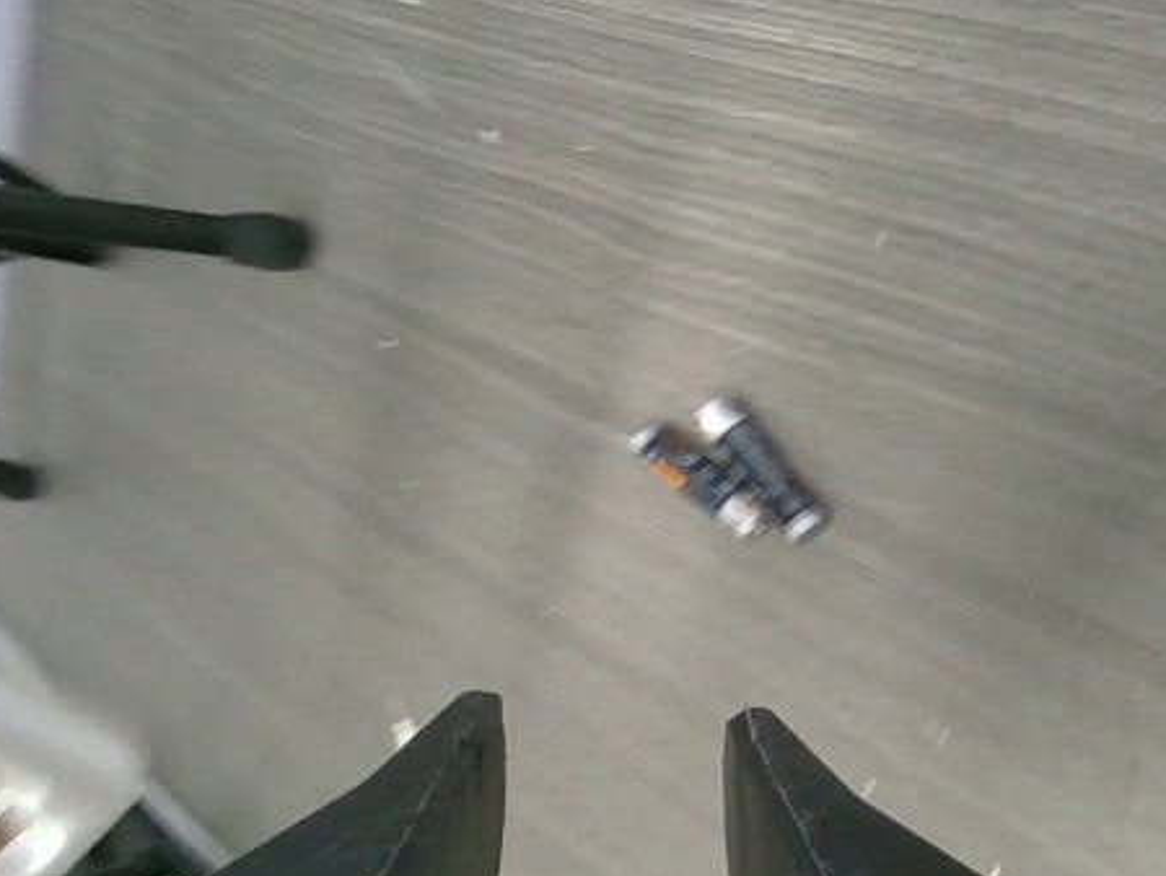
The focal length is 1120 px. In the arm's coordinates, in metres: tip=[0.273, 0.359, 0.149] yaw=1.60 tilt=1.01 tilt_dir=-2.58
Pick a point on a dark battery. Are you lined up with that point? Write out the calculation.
Dark battery: pixel (693, 470)
Spot straight below the gripper: (985, 652)
Error right in the image ≈ -0.073 m
Error up in the image ≈ 0.042 m
Image right, in the arm's axes = (cos(yaw), sin(yaw)) = (cos(1.60), sin(1.60)) = (-0.029, 1.000)
Image up, in the arm's axes = (-sin(yaw), cos(yaw)) = (-1.000, -0.029)
Move = error right · image right + error up · image up = -0.073 · (-0.029, 1.000) + 0.042 · (-1.000, -0.029) = (-0.040, -0.074) m
New position = tip + move = (0.273, 0.359) + (-0.040, -0.074) = (0.233, 0.285) m
Length of the move = √((-0.040)² + (-0.074)²) = 0.084 m
Lined up (within 0.02 m)? 0.084 ≥ 0.02, so no
